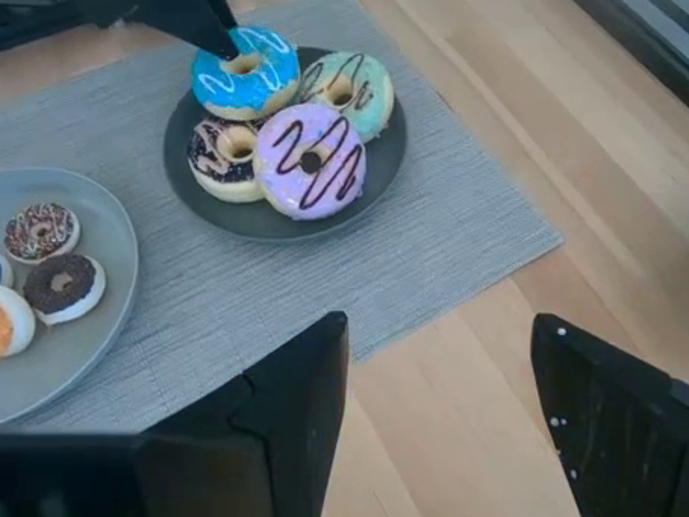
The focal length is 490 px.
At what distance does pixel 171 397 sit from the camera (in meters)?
0.340

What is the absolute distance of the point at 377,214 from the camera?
0.388 m

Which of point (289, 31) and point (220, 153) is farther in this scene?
point (289, 31)

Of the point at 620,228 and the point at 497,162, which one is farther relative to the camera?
the point at 497,162

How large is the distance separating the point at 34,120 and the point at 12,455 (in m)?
0.505

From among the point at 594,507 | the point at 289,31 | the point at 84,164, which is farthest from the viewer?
the point at 289,31

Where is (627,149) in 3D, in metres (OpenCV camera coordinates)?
(0.243, -0.094, 0.396)

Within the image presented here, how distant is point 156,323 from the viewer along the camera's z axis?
364 mm

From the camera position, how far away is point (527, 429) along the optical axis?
1.012 feet

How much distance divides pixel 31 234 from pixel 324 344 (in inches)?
14.58

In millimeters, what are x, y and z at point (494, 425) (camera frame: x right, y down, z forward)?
(98, 109, 312)

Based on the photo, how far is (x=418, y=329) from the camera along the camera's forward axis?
0.345 meters

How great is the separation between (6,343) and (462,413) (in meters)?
0.299

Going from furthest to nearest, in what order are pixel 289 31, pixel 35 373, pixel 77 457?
pixel 289 31 → pixel 35 373 → pixel 77 457

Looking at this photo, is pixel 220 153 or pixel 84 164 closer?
pixel 220 153

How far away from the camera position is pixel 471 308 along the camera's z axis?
348mm

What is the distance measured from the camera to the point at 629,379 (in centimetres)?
7.1

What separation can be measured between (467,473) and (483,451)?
1.8 cm

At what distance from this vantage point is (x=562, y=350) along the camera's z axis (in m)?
0.086

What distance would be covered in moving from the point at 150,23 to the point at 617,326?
38.9 cm

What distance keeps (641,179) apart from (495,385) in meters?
0.218

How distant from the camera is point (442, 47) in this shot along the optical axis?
1.515ft

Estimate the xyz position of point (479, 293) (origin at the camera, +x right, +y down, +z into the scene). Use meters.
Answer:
(0.099, 0.026, 0.353)
